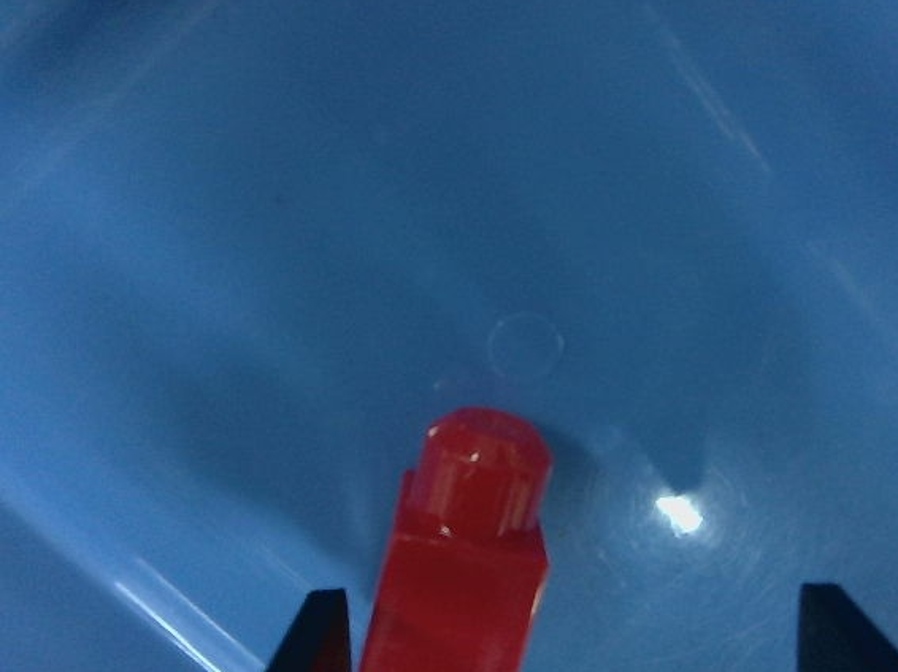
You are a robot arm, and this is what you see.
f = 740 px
Prompt: If the end effector should aim straight at the red block, what in-plane move is needed?
Response: Left by 21 millimeters / up by 15 millimeters.

